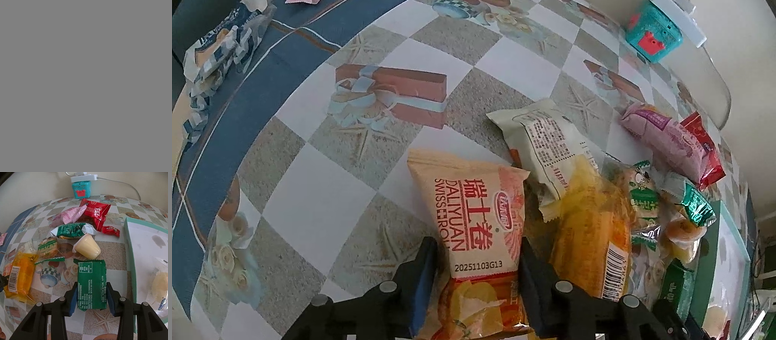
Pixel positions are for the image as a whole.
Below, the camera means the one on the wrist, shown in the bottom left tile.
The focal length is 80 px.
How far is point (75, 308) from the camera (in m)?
0.117
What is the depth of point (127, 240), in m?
0.163
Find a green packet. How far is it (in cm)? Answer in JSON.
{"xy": [92, 283], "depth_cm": 10.7}
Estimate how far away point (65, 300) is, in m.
0.074
